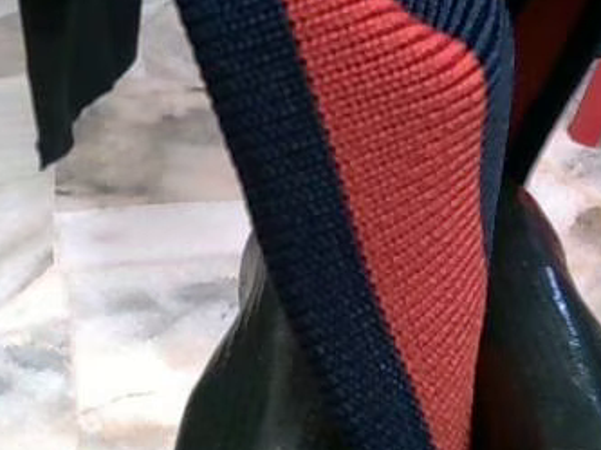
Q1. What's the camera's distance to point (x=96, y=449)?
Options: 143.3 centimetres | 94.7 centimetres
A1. 94.7 centimetres

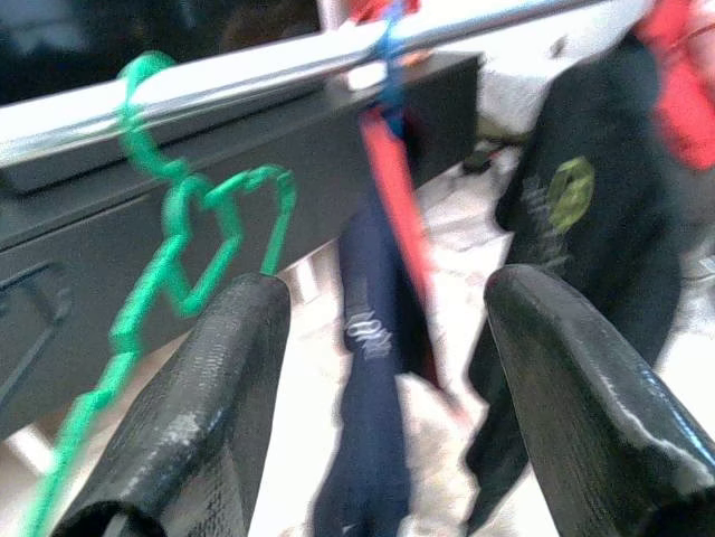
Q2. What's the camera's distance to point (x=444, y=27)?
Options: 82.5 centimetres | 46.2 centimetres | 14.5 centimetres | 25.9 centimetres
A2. 25.9 centimetres

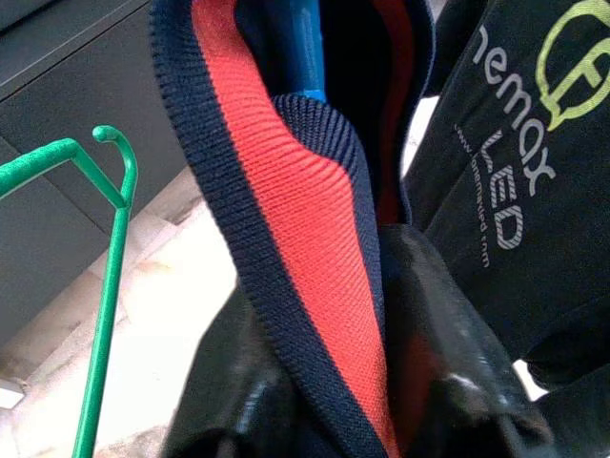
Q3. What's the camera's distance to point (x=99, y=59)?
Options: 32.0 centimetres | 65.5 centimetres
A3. 65.5 centimetres

